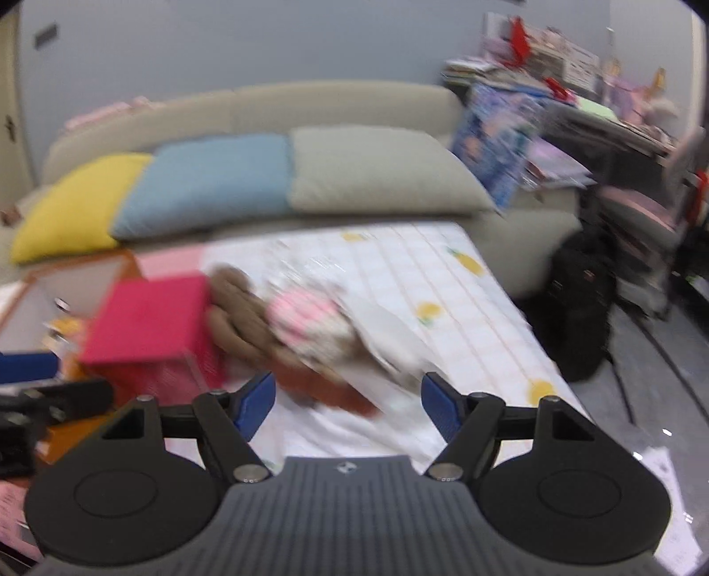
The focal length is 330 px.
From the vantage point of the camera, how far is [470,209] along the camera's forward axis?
0.691 meters

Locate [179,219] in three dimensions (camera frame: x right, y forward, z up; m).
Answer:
(-0.350, 0.608, 0.164)

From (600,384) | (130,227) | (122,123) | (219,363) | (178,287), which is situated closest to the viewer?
(178,287)

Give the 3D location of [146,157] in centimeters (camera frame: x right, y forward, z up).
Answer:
(-60.4, 78.4, 41.9)

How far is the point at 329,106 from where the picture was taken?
1.151 meters

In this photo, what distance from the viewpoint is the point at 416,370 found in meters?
0.282

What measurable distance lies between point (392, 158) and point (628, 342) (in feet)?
3.566

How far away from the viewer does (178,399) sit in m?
0.273

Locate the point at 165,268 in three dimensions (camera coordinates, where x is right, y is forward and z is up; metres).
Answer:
(-0.333, 0.535, 0.056)

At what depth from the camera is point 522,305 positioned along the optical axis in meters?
0.907

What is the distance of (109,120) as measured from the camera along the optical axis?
100.8cm

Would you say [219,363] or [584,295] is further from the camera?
[584,295]

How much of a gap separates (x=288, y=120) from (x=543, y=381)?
121.4 centimetres

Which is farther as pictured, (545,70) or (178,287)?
(545,70)

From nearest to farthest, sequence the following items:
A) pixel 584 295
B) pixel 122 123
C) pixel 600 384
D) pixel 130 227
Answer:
pixel 130 227
pixel 584 295
pixel 600 384
pixel 122 123

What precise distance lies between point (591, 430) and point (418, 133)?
0.969 metres

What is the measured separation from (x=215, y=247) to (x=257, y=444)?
41.3cm

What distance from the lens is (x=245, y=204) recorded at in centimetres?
63.2

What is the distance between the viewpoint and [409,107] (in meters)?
1.199

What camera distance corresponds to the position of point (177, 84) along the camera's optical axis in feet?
3.558

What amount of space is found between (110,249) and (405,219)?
2.176 feet

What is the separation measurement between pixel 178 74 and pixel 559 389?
165.1cm

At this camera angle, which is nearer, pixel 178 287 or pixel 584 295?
pixel 178 287
